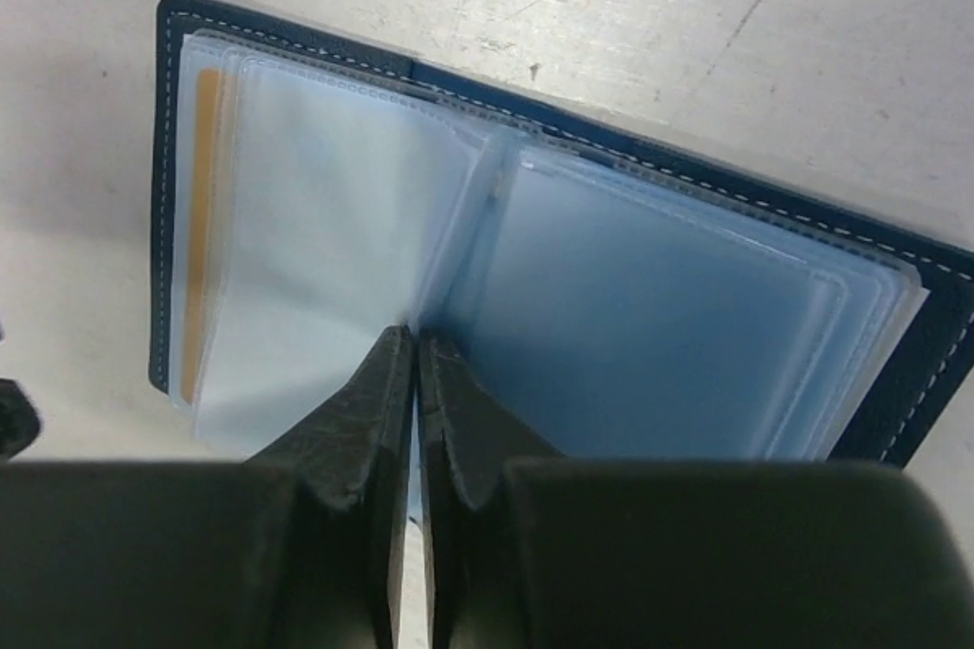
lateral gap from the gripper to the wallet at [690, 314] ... Right: 5 cm.
